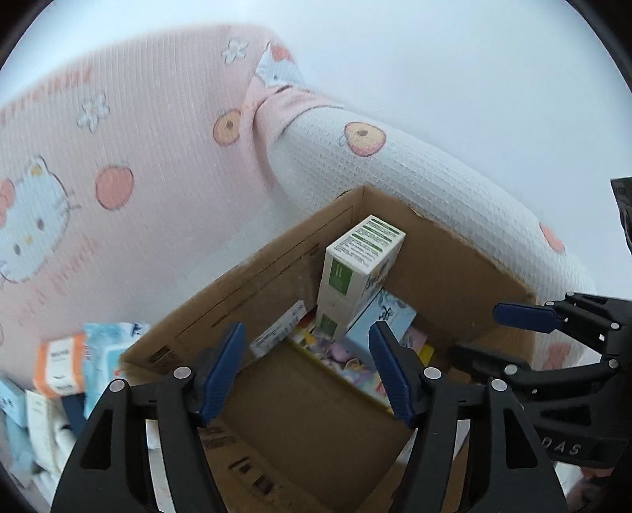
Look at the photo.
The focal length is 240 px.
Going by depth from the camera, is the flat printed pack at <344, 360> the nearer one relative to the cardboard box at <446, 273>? no
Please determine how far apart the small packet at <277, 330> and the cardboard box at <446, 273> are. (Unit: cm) 20.2
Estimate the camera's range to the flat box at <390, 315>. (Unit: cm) 29.0
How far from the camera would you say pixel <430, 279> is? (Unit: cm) 25.4
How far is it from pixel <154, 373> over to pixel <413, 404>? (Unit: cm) 17.5
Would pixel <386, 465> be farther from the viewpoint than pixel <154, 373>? yes
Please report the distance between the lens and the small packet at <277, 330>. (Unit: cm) 27.6
